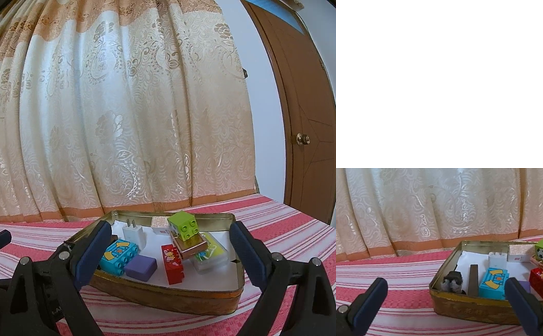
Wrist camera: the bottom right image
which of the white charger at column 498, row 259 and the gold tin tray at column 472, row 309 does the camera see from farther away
The white charger
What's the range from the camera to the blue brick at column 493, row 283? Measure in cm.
~20.8 centimeters
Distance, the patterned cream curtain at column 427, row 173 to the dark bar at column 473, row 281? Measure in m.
~0.305 meters
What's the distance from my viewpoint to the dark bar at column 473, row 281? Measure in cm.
~23.5 centimeters
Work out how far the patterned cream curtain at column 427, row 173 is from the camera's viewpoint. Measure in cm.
~34.6 centimeters
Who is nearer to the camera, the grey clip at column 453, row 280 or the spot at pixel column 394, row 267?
The grey clip at column 453, row 280
